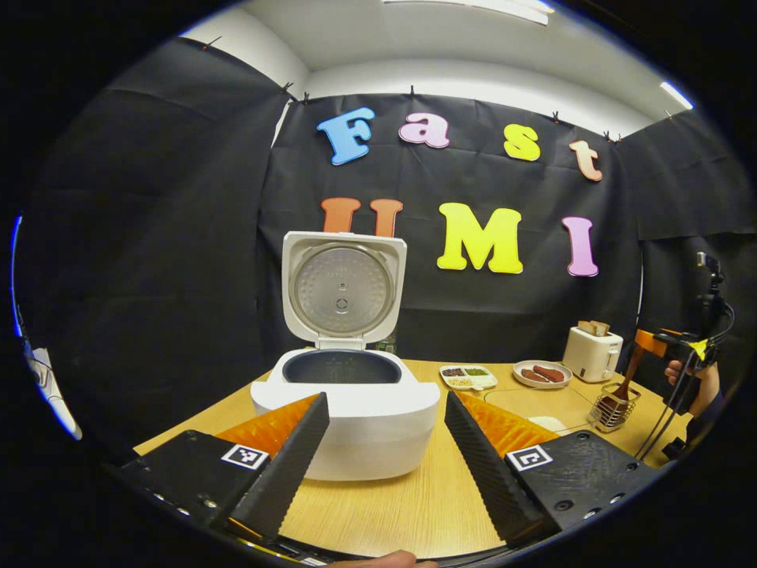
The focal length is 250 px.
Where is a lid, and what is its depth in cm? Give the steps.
Location: (344, 267)
Edges: (282, 289), (401, 292)
Apparent size = sqrt((401 - 282)^2 + (292 - 289)^2) = 119 px
True size ≈ 22.1 cm
Distance from the camera = focal length * true size / apparent size = 250 * 22.1 / 119 = 46.4 cm
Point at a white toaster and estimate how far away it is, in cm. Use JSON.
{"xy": [593, 352], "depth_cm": 53.5}
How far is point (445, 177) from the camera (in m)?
0.856
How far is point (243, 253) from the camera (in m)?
0.792
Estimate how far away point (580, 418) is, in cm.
37.1
